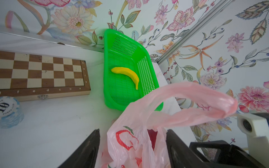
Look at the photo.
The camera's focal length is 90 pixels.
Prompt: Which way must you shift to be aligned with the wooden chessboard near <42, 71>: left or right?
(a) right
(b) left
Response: (b)

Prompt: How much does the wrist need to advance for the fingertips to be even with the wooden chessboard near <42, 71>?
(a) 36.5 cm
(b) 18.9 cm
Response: (b)

